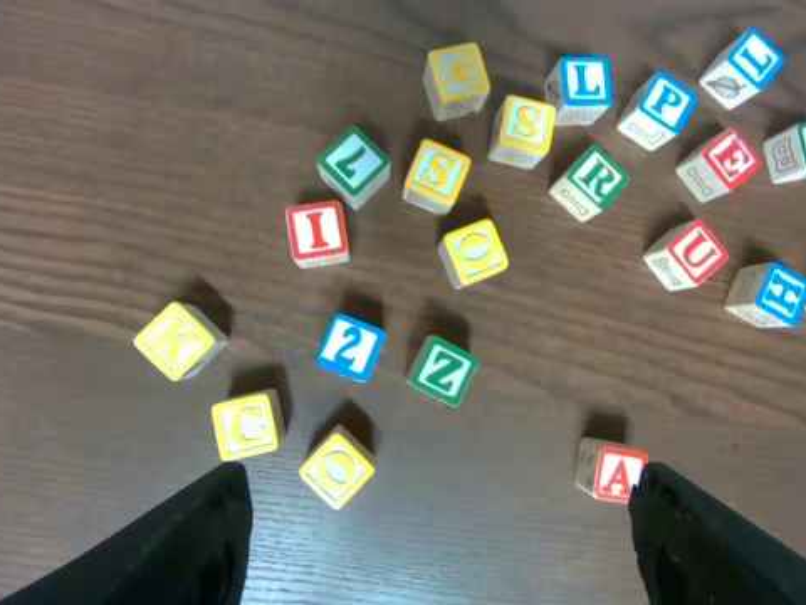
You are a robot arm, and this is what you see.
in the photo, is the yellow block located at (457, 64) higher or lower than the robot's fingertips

higher

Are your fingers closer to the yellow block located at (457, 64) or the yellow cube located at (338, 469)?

yellow cube

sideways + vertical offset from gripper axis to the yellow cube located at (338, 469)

left by 5.2 cm; down by 13.3 cm

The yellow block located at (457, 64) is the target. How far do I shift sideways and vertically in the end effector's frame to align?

right by 1.2 cm; up by 5.8 cm

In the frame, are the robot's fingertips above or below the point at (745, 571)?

above

